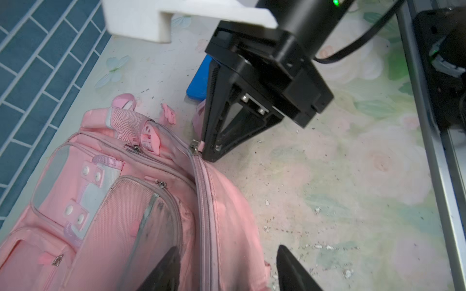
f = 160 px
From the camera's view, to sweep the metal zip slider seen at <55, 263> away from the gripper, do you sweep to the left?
yes
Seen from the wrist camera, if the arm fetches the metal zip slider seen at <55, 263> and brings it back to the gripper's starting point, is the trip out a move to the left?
yes
